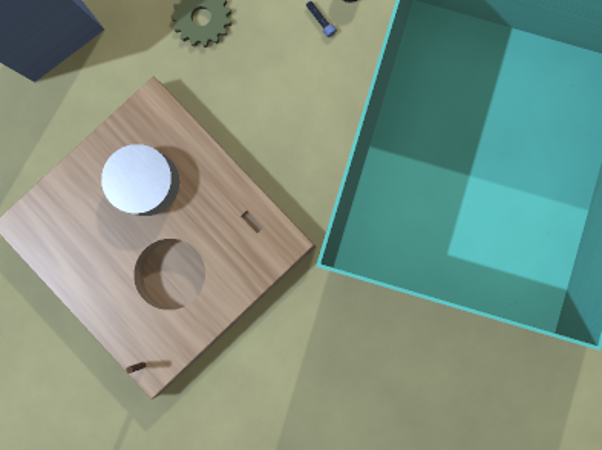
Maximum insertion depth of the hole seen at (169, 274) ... 0.027 metres
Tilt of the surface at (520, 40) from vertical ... 89°
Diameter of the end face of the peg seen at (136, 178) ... 0.048 metres
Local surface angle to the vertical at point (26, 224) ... 90°
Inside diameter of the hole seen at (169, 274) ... 0.051 metres
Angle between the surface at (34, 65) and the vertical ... 0°
